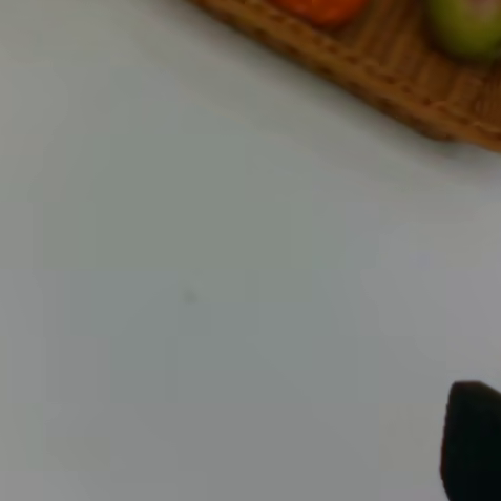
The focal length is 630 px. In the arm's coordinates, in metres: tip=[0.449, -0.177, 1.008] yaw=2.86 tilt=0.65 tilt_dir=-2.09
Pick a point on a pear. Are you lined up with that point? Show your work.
Pear: pixel (473, 28)
Spot straight below the gripper: (101, 411)
Offset right in the image ~ 0.234 m
Offset up in the image ~ 0.245 m
Image right, in the arm's axes = (cos(yaw), sin(yaw)) = (cos(2.86), sin(2.86)) = (-0.961, 0.278)
Image up, in the arm's axes = (-sin(yaw), cos(yaw)) = (-0.278, -0.961)
Move = offset right * image right + offset up * image up = 0.234 * (-0.961, 0.278) + 0.245 * (-0.278, -0.961) = (-0.293, -0.170) m
Target = tip + move = (0.449, -0.177) + (-0.293, -0.170) = (0.156, -0.347) m
Length of the move = sqrt((-0.293)**2 + (-0.170)**2) = 0.339 m
Lined up (within 0.02 m)? 0.339 >= 0.02, so no
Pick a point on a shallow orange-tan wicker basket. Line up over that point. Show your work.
Shallow orange-tan wicker basket: pixel (383, 58)
Spot straight below the gripper: (101, 411)
Offset right in the image ~ 0.199 m
Offset up in the image ~ 0.251 m
Image right, in the arm's axes = (cos(yaw), sin(yaw)) = (cos(2.86), sin(2.86)) = (-0.961, 0.278)
Image up, in the arm's axes = (-sin(yaw), cos(yaw)) = (-0.278, -0.961)
Move = offset right * image right + offset up * image up = 0.199 * (-0.961, 0.278) + 0.251 * (-0.278, -0.961) = (-0.261, -0.186) m
Target = tip + move = (0.449, -0.177) + (-0.261, -0.186) = (0.188, -0.363) m
Length of the move = sqrt((-0.261)**2 + (-0.186)**2) = 0.320 m
Already lined up (within 0.02 m)? 0.320 >= 0.02, so no
